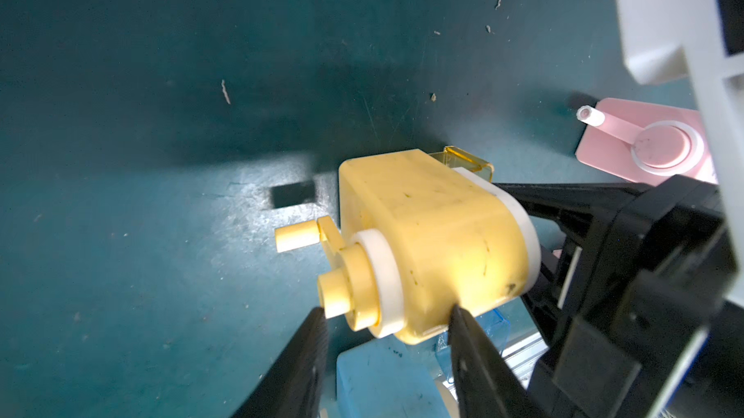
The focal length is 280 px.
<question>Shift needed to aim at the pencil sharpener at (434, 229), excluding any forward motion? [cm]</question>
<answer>right 1.5 centimeters, up 3.0 centimeters</answer>
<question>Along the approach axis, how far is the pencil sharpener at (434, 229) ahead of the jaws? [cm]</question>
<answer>1.2 centimeters</answer>
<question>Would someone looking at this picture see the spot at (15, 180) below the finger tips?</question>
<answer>no</answer>
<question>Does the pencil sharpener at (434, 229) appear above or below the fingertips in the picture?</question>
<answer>above</answer>
